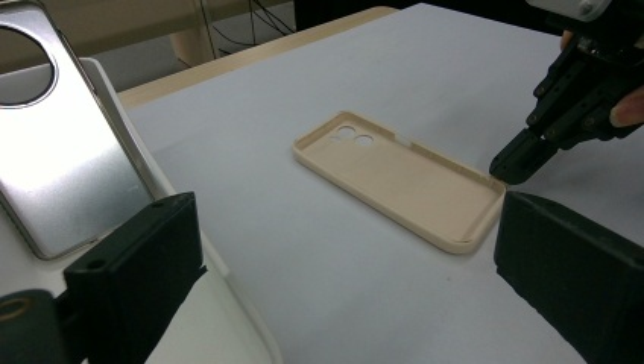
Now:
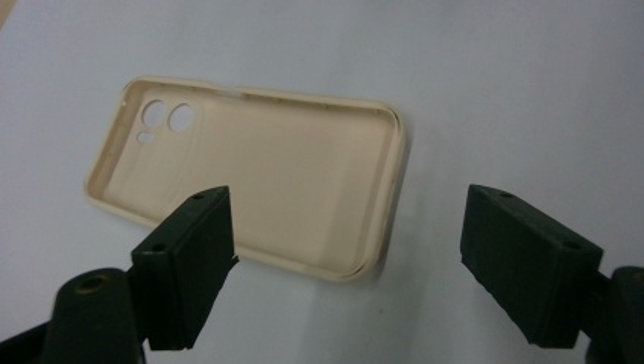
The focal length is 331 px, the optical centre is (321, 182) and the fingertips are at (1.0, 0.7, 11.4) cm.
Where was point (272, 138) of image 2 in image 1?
[419, 172]
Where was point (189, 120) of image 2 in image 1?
[368, 144]
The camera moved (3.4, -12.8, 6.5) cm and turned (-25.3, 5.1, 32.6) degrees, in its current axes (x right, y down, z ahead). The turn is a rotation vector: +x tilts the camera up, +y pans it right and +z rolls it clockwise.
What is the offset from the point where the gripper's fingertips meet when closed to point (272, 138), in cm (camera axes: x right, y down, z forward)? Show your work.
In image 1: (419, 172)
Lens distortion: small
Corrected for the turn = (419, 172) rotated by (25.3, -5.1, -32.6) degrees = (333, -30)
Disparity in y = -30 - 138 = -168 px
Pixels from centre = -30 - 182 = -212 px
Depth = (focal length * move down - pixels from centre * move ahead) / disparity = (331 * (-12.8) - (-212) * 6.5) / (-168) = (-4236.8 - (-1378)) / (-168) = -2858.8 / (-168) = 17.0 cm
Right of the camera = (x - centre x) * depth / focal length = (272 - 321) * 17.0 / 331 = -2.5 cm
Down from the camera = (y - centre y) * depth / focal length = (138 - 182) * 17.0 / 331 = -2.3 cm
From the fingertips = (right, down, depth) - fingertips = (-2.5, -2.3, 17.0) - (1.0, 0.7, 11.4) = (-3.5, -3.0, 5.6) cm
Between the fingers? no
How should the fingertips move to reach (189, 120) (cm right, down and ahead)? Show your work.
In image 1: (368, 144)
Lens distortion: small
Corrected for the turn = (368, 144) rotated by (25.3, -5.1, -32.6) degrees = (266, -30)
Disparity in y = -30 - 120 = -150 px
Pixels from centre = -30 - 182 = -212 px
Depth = (focal length * move down - pixels from centre * move ahead) / disparity = (331 * (-12.8) - (-212) * 6.5) / (-150) = (-4236.8 - (-1378)) / (-150) = -2858.8 / (-150) = 19.1 cm
Right of the camera = (x - centre x) * depth / focal length = (189 - 321) * 19.1 / 331 = -7.6 cm
Down from the camera = (y - centre y) * depth / focal length = (120 - 182) * 19.1 / 331 = -3.6 cm
From the fingertips = (right, down, depth) - fingertips = (-7.6, -3.6, 19.1) - (1.0, 0.7, 11.4) = (-8.6, -4.3, 7.7) cm
Between the fingers? no
